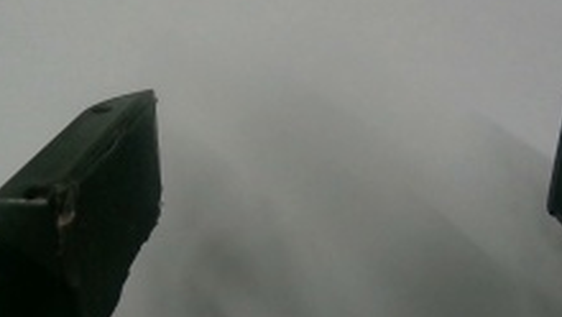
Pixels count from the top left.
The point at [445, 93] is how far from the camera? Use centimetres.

14.8cm from the camera.

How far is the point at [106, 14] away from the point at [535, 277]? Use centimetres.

Approximately 13.3cm.

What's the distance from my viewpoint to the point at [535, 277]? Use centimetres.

12.3cm.

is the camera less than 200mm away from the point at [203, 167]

yes

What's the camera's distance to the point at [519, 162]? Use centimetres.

Looks like 13.7cm.

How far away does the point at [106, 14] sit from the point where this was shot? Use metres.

About 0.161m from the camera.

